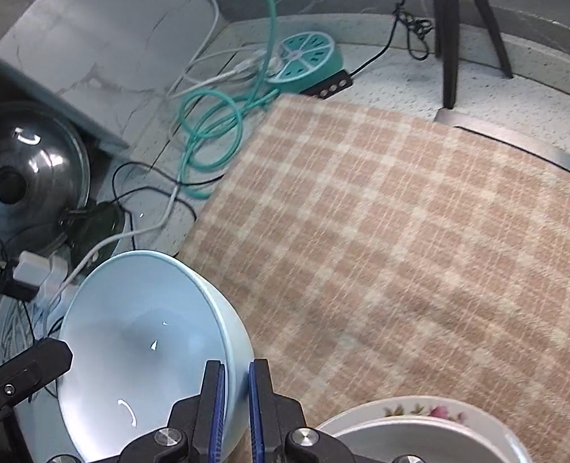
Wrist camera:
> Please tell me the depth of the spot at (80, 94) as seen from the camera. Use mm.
400 millimeters
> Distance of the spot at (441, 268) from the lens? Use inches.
9.4 inches
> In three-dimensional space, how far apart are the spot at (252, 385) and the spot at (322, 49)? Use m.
0.434 meters
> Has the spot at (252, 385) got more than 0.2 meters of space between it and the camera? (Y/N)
N
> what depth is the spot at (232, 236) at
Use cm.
33.8 centimeters
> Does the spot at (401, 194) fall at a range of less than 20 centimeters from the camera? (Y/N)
N
